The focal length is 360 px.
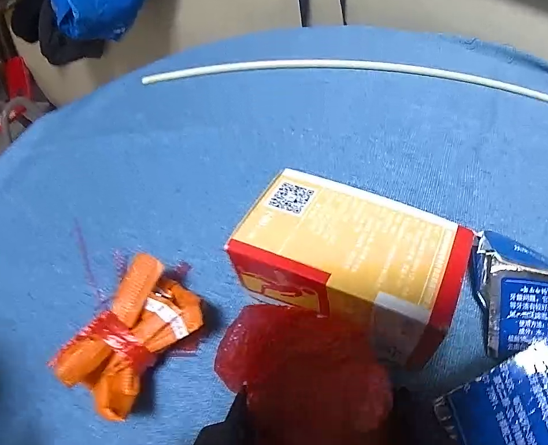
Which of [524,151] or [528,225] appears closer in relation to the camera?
[528,225]

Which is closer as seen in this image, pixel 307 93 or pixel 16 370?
pixel 16 370

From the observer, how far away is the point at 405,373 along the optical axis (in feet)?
0.41

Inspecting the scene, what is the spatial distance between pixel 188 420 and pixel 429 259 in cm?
11.0

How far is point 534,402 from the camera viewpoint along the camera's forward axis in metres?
0.08

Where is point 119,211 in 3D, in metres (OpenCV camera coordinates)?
(-0.098, -0.011, 0.212)

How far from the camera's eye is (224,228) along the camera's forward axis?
191 millimetres

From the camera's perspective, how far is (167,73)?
1.179 ft

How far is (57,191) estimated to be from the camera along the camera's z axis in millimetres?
243

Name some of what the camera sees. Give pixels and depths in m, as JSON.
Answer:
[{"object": "crumpled red plastic bag", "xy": [314, 390], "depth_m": 0.089}, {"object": "yellow-and-red box", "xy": [360, 263], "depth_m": 0.109}]

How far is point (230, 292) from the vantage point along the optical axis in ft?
0.53

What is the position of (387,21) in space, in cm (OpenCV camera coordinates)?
(15.4, -31.4, 45.8)

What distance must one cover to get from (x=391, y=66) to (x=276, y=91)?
12.3 centimetres

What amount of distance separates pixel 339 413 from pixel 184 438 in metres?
0.07

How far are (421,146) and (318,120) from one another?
0.08 m

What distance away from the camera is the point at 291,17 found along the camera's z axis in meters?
0.54

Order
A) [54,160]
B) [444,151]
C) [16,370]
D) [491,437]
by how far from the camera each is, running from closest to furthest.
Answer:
[491,437]
[16,370]
[444,151]
[54,160]

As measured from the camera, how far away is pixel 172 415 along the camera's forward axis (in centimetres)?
12.5
